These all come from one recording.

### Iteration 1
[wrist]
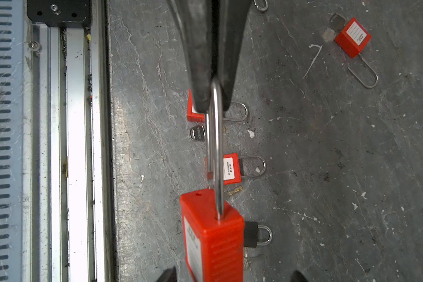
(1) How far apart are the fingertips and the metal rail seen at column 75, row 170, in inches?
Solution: 10.4 in

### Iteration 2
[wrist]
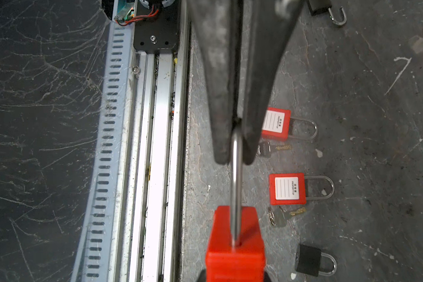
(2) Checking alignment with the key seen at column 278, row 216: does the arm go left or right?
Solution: Right

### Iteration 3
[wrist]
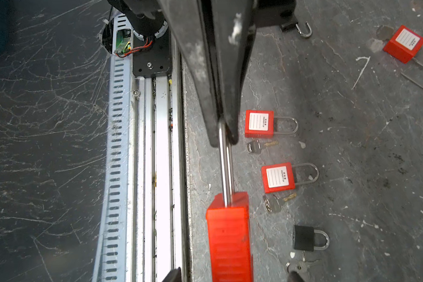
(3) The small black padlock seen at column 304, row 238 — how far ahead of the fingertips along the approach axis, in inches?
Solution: 6.1 in
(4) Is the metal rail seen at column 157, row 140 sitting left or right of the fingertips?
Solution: Left

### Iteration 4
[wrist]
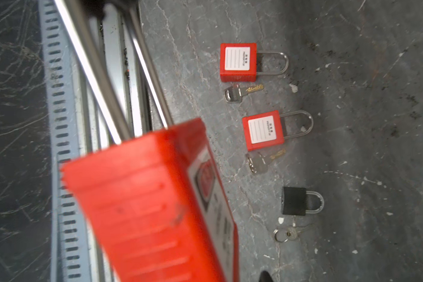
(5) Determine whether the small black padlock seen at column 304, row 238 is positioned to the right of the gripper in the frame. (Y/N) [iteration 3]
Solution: Y
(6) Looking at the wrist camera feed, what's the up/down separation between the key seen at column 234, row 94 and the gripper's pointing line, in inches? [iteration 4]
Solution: Up: 1.7 in
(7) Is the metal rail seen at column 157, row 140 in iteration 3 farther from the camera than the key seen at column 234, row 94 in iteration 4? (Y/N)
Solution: Y
